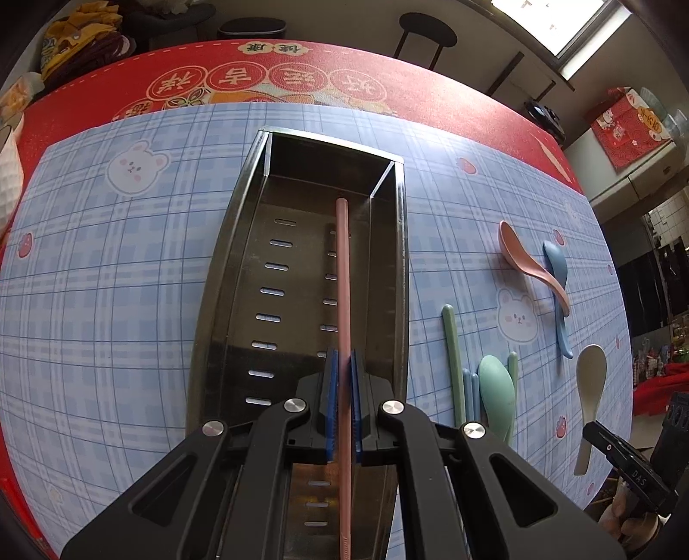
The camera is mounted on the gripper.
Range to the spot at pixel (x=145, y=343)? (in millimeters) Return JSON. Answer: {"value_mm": 121}
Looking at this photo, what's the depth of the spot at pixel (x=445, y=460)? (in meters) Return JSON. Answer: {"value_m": 0.064}
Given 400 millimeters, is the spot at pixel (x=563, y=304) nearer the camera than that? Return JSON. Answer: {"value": true}
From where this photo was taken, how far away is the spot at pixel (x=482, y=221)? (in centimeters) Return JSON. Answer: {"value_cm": 22.7}
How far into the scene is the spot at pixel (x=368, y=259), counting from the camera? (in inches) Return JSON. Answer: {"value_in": 6.7}
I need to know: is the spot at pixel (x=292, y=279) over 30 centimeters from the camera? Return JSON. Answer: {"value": false}
